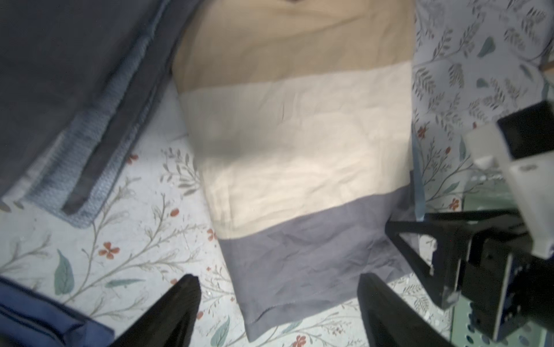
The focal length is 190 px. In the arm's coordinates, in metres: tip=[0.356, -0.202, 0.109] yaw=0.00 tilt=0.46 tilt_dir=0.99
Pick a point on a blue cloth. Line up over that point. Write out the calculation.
Blue cloth: at (56, 326)
Where the gripper would land: (252, 224)
Offset right in the image ≈ -0.155 m
Offset up in the image ≈ -0.067 m
Image right, in the arm's axes = (cos(yaw), sin(yaw)) = (cos(0.00), sin(0.00)) = (1.000, 0.000)
Image up, in the arm's axes = (-sin(yaw), cos(yaw)) = (0.000, 1.000)
Move = offset right × image right + offset up × image up = -0.155 × (1.000, 0.000) + (-0.067) × (0.000, 1.000) = (-0.155, -0.067) m
New position = tip + move = (0.356, -0.202) + (-0.155, -0.067) = (0.201, -0.269) m
Distance to move = √((-0.155)² + (-0.067)²) = 0.169 m
Lined up to begin with (within 0.02 m)? 0.169 ≥ 0.02, so no
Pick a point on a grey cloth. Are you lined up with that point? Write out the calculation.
Grey cloth: at (295, 266)
Where the gripper would land: (252, 224)
Offset right in the image ≈ 0.043 m
Offset up in the image ≈ -0.047 m
Image right, in the arm's axes = (cos(yaw), sin(yaw)) = (cos(0.00), sin(0.00)) = (1.000, 0.000)
Image up, in the arm's axes = (-sin(yaw), cos(yaw)) = (0.000, 1.000)
Move = offset right × image right + offset up × image up = 0.043 × (1.000, 0.000) + (-0.047) × (0.000, 1.000) = (0.043, -0.047) m
New position = tip + move = (0.356, -0.202) + (0.043, -0.047) = (0.399, -0.249) m
Distance to move = √(0.043² + (-0.047)²) = 0.064 m
Lined up (within 0.02 m)? 0.064 ≥ 0.02, so no
